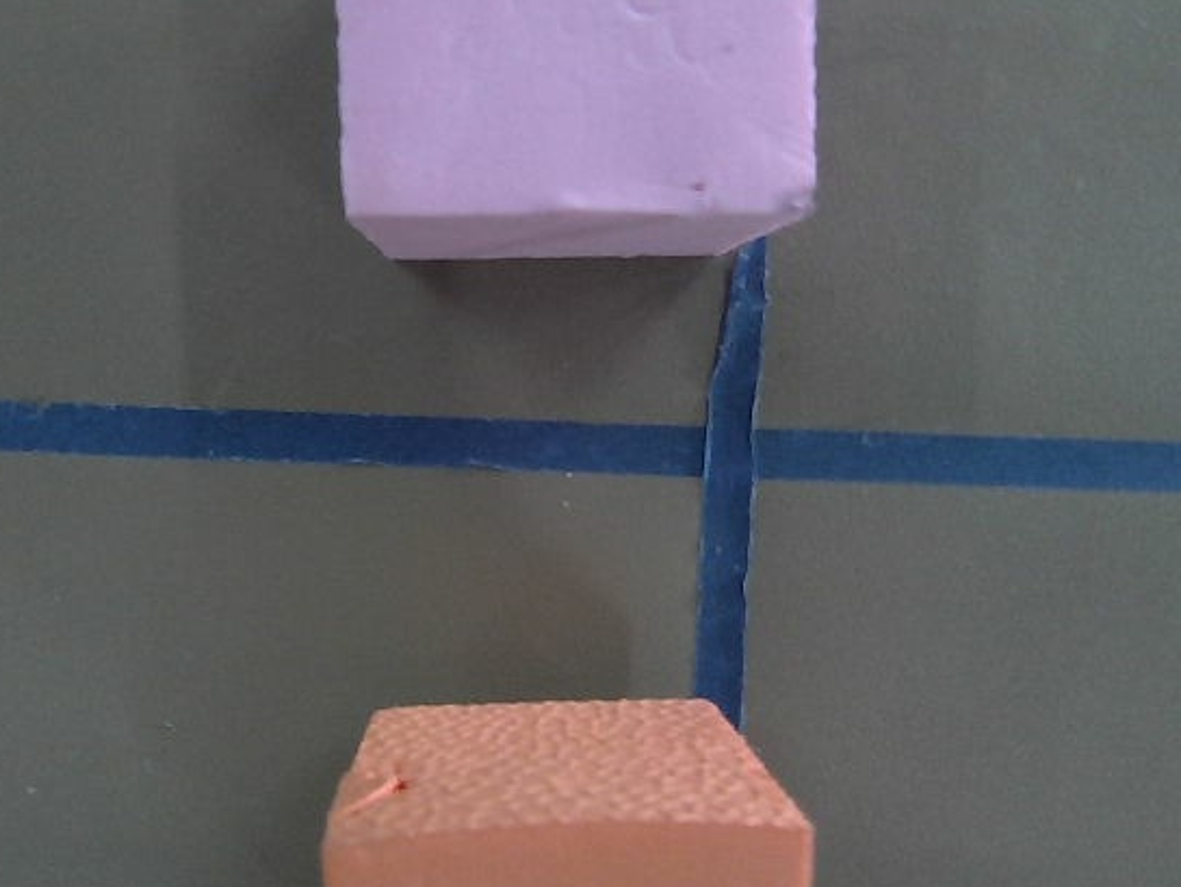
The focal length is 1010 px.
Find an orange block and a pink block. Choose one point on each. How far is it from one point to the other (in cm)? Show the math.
Orange block: pixel (564, 831), depth ≈ 11.8 cm
Pink block: pixel (575, 70), depth ≈ 12.9 cm
Gap across the image ≈ 9.3 cm
Depth gap = 12.9 - 11.8 = 1.1 cm
Total distance = √(gap across the image² + depth gap²) = √(9.3² + 1.1²) = 9.4 cm
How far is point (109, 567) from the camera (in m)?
0.192
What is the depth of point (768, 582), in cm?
19.3
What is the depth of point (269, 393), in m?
0.191
